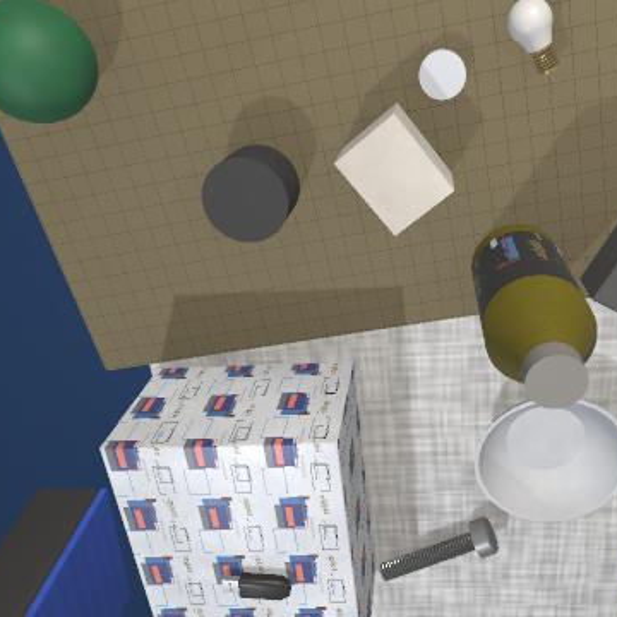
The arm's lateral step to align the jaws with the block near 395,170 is 0.3 cm right.
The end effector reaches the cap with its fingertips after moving 3.2 cm right, 3.3 cm up and 32.8 cm forward.
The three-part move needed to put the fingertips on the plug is 8.9 cm left, 28.2 cm down and 23.4 cm forward.
